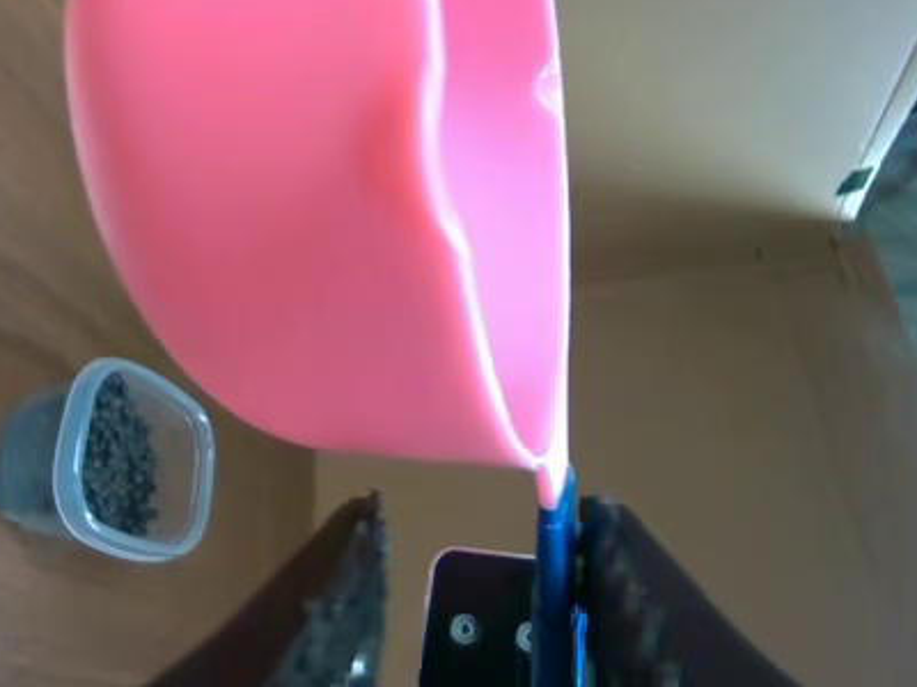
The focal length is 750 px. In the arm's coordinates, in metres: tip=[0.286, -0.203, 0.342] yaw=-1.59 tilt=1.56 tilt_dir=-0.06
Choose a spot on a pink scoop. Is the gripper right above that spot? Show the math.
Pink scoop: pixel (315, 76)
Going straight down, the gripper lands: left of the picture
Gap right in the picture ~ -0.059 m (measured parallel to the ground, though from here the point appears right of the landing spot)
Gap up in the picture ~ 0.006 m
Picture right, in the arm's axes = (cos(yaw), sin(yaw)) = (cos(-1.59), sin(-1.59)) = (-0.019, -1.000)
Picture up, in the arm's axes = (-sin(yaw), cos(yaw)) = (1.000, -0.019)
Move = gap right * picture right + gap up * picture up = -0.059 * (-0.019, -1.000) + 0.006 * (1.000, -0.019) = (0.007, 0.059) m
New position = tip + move = (0.286, -0.203) + (0.007, 0.059) = (0.293, -0.144) m
Length of the move = sqrt(0.007**2 + 0.059**2) = 0.059 m
Lined up (within 0.02 m)? 0.059 >= 0.02, so no
